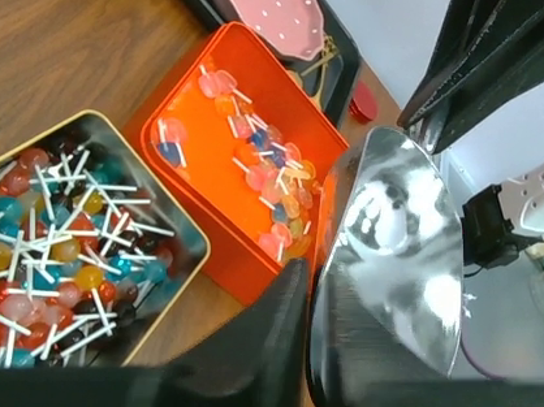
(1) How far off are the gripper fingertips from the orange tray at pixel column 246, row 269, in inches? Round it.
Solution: 9
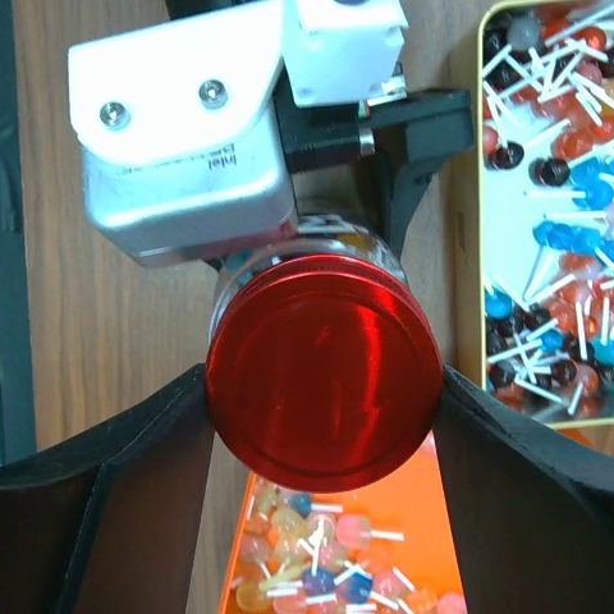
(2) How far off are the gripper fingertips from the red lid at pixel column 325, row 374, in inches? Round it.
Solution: 1
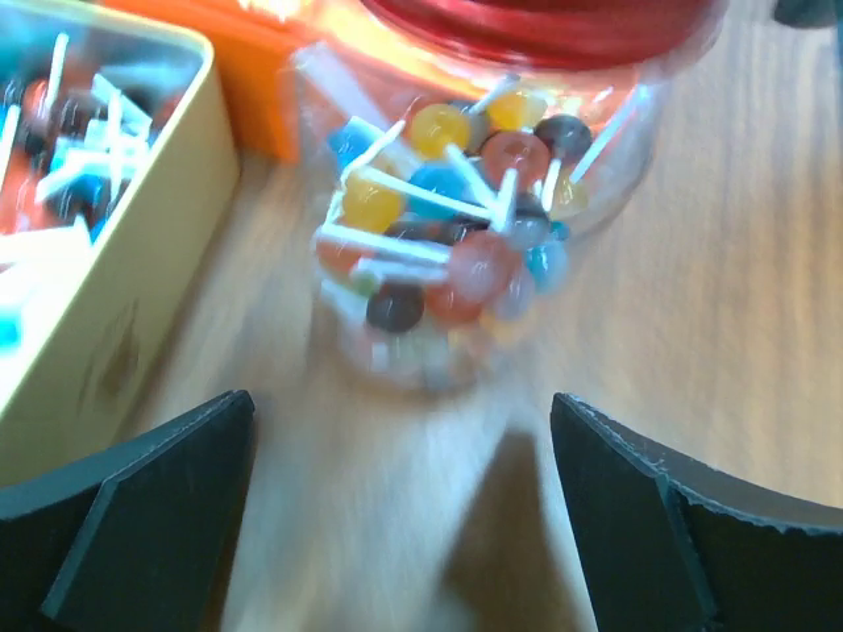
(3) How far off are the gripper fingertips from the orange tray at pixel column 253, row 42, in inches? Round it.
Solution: 4
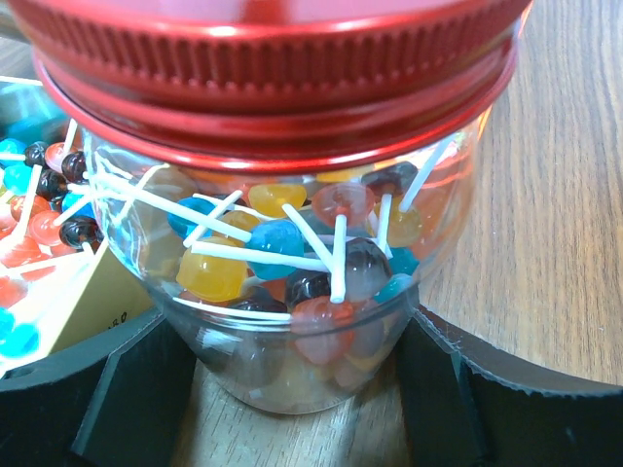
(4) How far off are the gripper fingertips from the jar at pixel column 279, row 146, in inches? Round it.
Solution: 4
